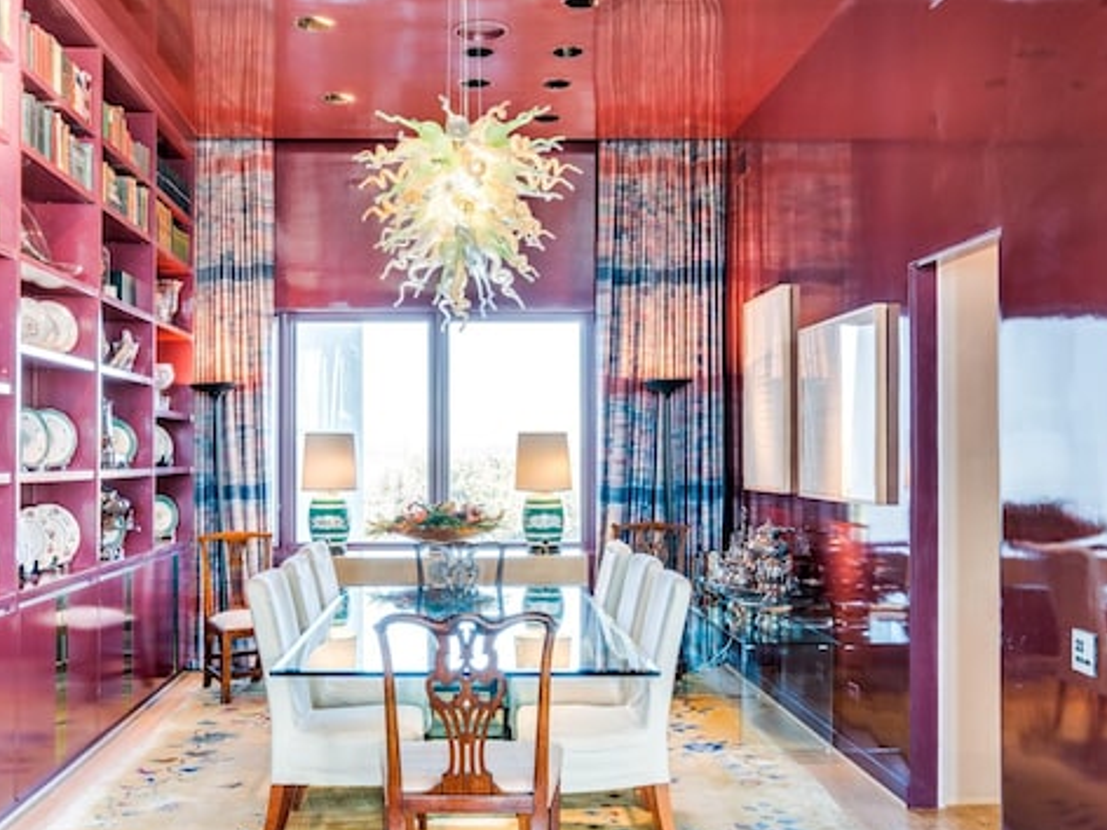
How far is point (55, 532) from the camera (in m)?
4.711
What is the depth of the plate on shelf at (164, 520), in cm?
642.2
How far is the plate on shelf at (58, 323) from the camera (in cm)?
465.6
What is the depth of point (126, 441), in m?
5.684
